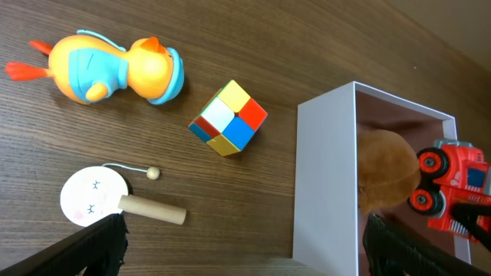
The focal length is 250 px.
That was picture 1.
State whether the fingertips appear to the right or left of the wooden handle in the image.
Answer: right
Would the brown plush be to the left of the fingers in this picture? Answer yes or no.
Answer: No
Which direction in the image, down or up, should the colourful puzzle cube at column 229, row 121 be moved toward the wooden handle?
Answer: down
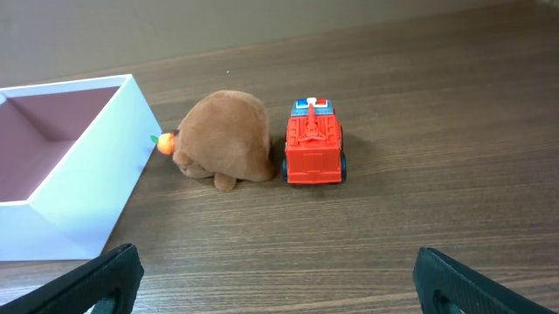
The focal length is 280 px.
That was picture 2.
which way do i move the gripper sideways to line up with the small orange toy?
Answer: left
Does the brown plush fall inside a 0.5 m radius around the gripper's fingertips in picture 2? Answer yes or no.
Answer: Yes
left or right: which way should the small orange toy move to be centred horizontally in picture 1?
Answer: right
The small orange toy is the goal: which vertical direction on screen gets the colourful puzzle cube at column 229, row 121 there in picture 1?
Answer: up
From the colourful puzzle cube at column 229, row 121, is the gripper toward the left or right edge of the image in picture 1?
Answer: right
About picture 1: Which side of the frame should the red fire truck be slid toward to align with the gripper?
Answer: left
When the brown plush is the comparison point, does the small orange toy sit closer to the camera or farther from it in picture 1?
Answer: closer
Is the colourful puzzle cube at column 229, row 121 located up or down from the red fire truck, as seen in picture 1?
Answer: up
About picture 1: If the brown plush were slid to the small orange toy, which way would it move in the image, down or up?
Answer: up
